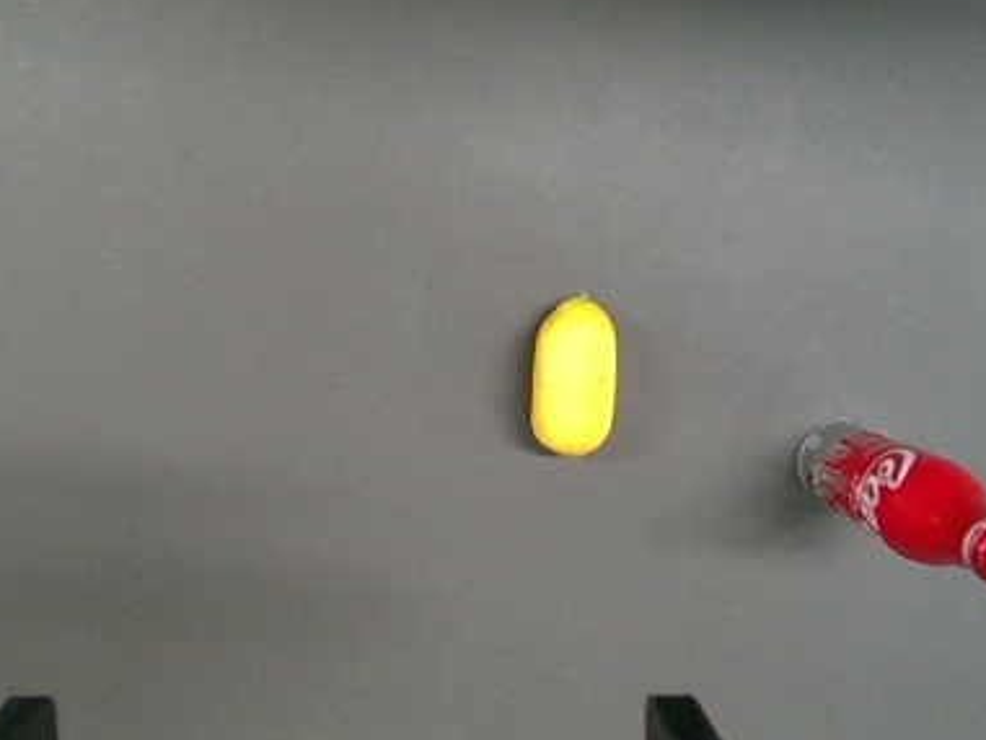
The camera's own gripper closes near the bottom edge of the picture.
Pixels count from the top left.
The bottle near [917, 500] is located 389 mm from the end effector's fingertips.
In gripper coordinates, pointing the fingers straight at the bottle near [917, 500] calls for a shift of 245 mm to the right and 43 mm down.
